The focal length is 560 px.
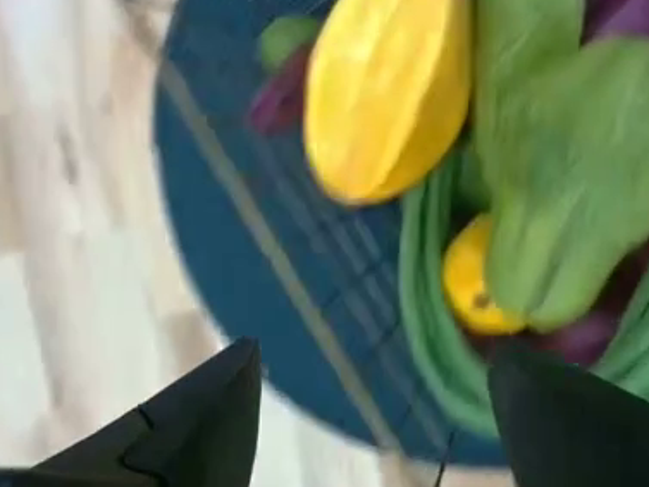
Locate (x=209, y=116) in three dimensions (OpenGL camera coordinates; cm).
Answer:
(-7.1, 7.8, -34.5)

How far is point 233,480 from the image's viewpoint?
83 millimetres

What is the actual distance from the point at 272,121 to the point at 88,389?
0.251 m

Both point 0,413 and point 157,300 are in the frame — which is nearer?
point 157,300

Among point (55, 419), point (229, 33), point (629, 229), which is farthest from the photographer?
point (55, 419)

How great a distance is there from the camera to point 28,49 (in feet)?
1.212

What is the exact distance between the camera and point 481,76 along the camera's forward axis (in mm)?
229

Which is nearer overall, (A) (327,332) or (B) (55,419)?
(A) (327,332)

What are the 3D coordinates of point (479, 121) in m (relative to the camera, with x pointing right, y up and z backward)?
(0.065, 0.051, -0.237)

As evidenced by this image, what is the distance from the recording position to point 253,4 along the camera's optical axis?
333 mm

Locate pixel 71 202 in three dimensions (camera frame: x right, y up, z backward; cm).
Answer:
(-17.0, 2.8, -37.3)

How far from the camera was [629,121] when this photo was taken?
0.172 metres

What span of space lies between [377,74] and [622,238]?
0.105 metres

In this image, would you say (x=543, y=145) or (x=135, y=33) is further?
(x=135, y=33)

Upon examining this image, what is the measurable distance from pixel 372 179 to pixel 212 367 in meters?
0.149

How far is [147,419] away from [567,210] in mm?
159

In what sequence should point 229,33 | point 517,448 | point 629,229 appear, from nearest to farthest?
1. point 517,448
2. point 629,229
3. point 229,33

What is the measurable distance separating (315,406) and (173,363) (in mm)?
100

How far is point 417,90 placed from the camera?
8.27 inches

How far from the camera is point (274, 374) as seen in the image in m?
0.351

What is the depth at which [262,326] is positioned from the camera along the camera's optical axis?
13.78 inches

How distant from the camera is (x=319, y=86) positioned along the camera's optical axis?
22.3 cm

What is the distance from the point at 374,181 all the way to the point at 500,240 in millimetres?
54
